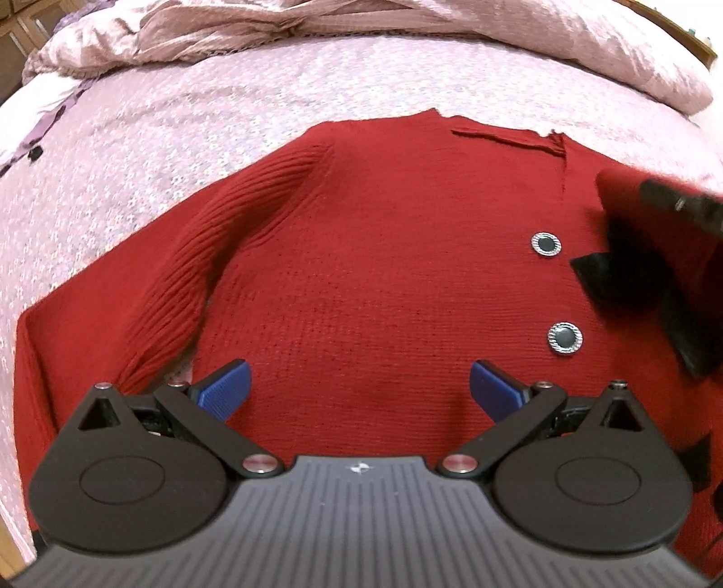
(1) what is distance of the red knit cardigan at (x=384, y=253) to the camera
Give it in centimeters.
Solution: 20.7cm.
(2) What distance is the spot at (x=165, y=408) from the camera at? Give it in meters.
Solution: 0.076m.
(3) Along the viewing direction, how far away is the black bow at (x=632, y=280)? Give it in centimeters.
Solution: 18.7cm.
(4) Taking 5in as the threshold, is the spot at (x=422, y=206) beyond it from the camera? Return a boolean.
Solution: True
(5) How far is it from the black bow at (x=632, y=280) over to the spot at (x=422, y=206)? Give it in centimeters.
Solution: 16.9cm.
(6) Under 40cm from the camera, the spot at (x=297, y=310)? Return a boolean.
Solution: True
